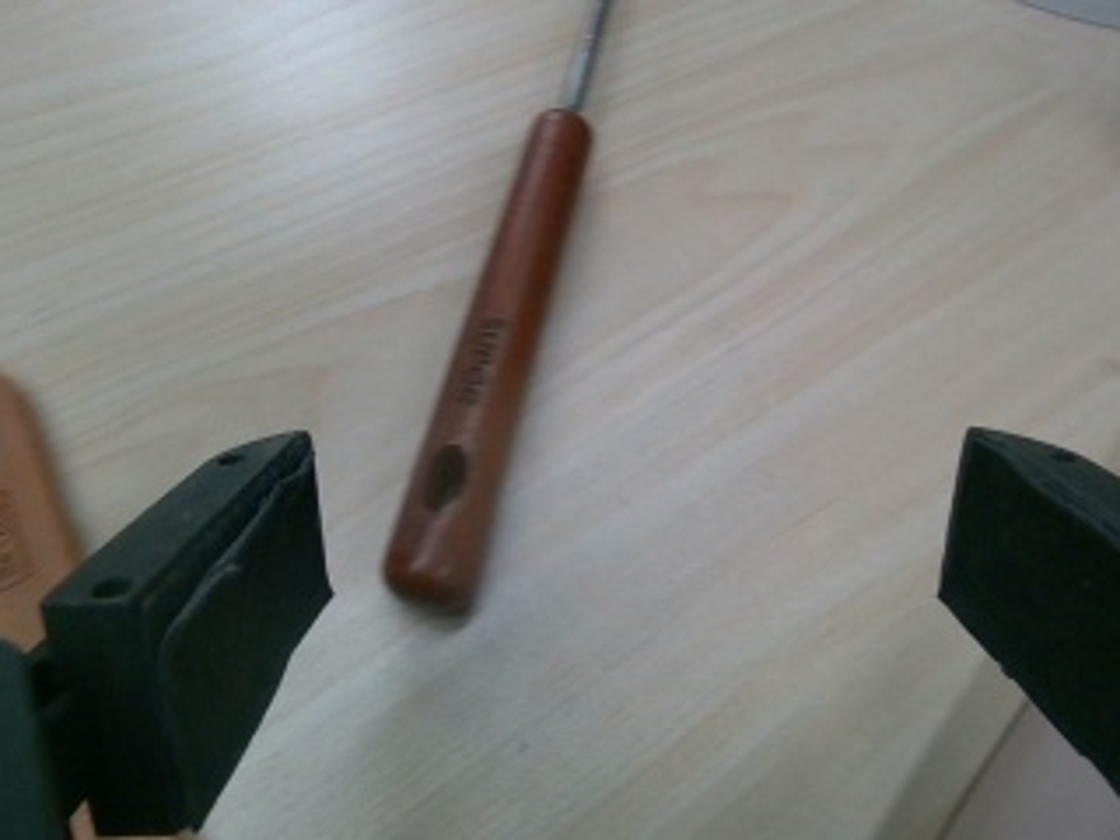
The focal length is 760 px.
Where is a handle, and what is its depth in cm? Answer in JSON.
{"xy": [439, 544], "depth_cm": 14.7}
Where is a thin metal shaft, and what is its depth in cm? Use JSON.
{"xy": [589, 50], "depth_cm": 23.3}
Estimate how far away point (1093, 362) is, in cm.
19.5
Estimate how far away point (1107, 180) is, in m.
0.228
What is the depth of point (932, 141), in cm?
22.8
